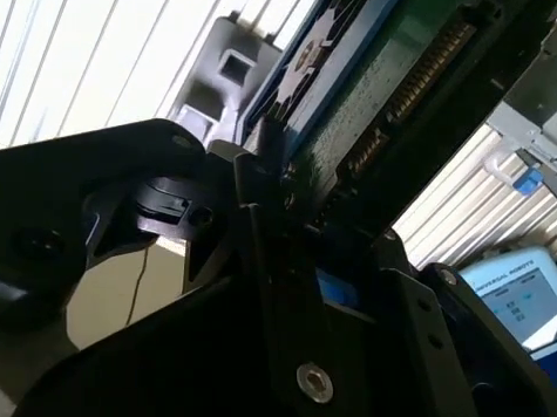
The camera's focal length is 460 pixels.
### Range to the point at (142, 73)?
46.2 cm

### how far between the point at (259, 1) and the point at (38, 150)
38.5 cm

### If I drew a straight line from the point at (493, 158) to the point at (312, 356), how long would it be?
33.7 cm

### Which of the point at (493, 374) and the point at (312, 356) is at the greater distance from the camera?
the point at (493, 374)

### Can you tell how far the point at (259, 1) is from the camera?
42.0 cm

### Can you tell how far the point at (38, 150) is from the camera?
8.2 cm

